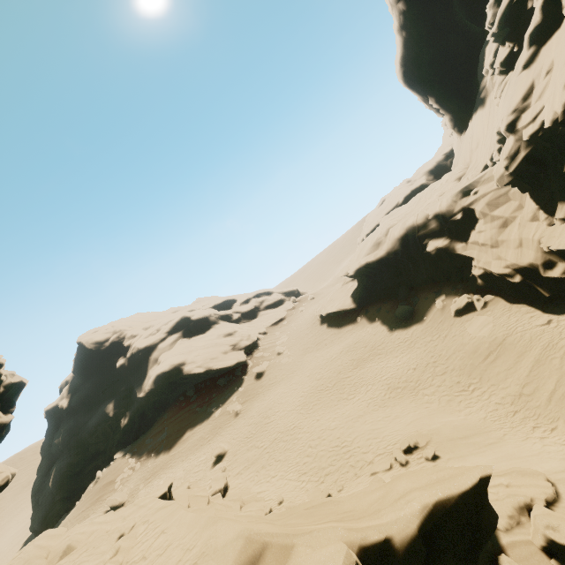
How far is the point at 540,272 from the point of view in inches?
571

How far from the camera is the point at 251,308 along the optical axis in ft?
174

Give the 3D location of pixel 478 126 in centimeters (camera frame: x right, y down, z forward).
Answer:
(1575, -1250, 2266)

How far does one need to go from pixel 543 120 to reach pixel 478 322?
37.2 ft

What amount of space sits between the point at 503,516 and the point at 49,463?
61.1 metres

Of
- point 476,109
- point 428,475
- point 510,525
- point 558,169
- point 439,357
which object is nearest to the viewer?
point 428,475

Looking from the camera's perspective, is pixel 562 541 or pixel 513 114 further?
pixel 513 114

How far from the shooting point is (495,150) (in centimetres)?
1596

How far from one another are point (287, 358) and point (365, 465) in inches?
846

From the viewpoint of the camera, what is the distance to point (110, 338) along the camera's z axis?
1980 inches

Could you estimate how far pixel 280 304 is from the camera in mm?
55312

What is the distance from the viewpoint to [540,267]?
14.4 metres

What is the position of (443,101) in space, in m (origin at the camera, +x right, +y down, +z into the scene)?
(16.08, -18.11, 28.20)

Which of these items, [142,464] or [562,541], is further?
[142,464]

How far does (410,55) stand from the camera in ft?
91.3

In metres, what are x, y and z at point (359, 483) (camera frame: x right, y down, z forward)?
(3.44, 8.94, 12.57)

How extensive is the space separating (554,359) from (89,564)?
19.2 meters

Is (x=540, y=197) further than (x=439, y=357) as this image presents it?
No

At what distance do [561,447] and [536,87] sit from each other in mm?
14562

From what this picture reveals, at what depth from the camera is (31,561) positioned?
1051 centimetres

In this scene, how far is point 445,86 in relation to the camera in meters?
27.0

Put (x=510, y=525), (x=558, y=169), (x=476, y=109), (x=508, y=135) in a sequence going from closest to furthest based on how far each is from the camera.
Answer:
(x=510, y=525) → (x=558, y=169) → (x=508, y=135) → (x=476, y=109)

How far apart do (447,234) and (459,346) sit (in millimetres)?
9058
